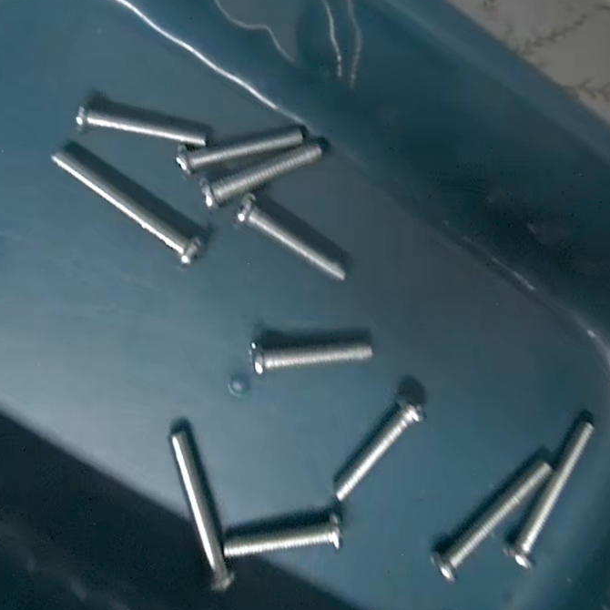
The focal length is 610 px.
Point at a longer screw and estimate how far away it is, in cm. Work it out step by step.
Location: (237, 184)
Edges: (203, 197), (324, 150)
Span in the image = sqrt((324 - 203)**2 + (197 - 150)**2) = 130 px
Real span ~ 3.4 cm
Depth = focal length * real span / span in the image = 610 * 3.4 / 130 = 16.0 cm
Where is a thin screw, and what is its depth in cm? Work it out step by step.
Location: (485, 522)
Edges: (440, 571), (548, 463)
Span in the image = sqrt((548 - 440)**2 + (571 - 463)**2) = 153 px
Real span ~ 4.4 cm
Depth = focal length * real span / span in the image = 610 * 4.4 / 153 = 17.5 cm
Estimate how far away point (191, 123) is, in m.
0.161
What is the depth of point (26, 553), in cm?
17.0
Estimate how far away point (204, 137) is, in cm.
16.0
